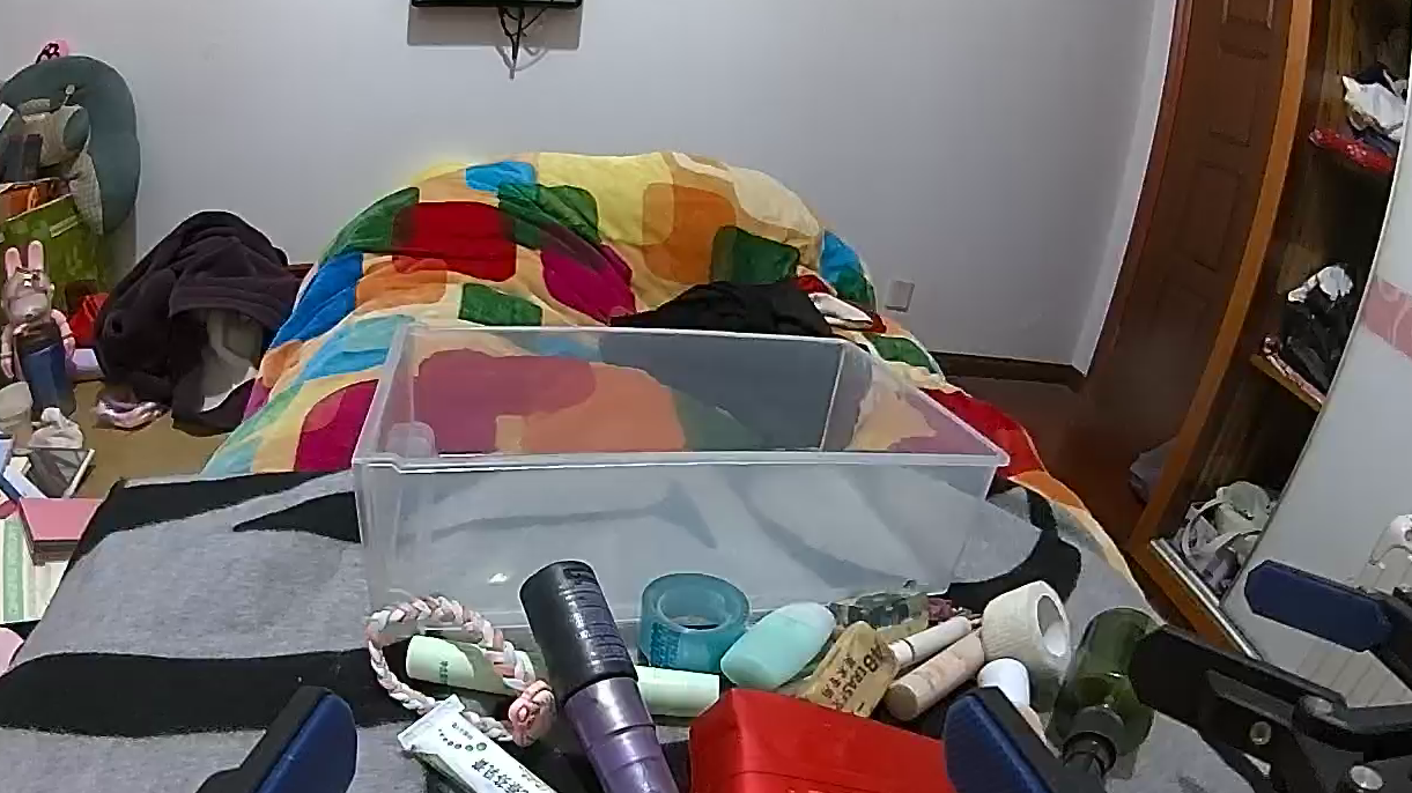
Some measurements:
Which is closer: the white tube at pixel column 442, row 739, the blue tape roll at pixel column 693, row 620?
white tube
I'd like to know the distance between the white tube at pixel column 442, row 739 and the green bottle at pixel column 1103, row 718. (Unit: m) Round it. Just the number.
0.22
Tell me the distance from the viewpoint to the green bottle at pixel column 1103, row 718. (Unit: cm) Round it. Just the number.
21
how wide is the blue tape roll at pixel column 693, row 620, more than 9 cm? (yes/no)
no
